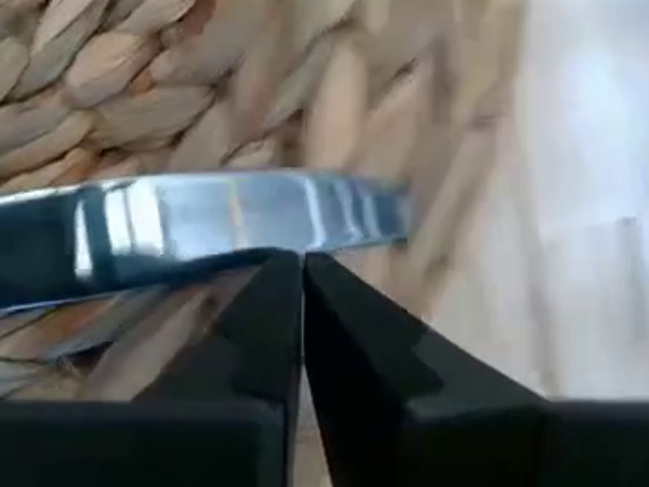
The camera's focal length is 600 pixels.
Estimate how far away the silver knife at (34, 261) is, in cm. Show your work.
Physical span ≈ 1.8 cm
Endpoints: (25, 194), (41, 303)
Span in pixels = √((41 − 25)² + (303 − 194)²) = 110 px
Depth = focal length × physical span ÷ span in pixels = 600 × 1.8 ÷ 110 = 9.8 cm
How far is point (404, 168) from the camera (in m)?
0.13
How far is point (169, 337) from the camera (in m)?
0.11
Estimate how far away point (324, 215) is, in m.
0.12
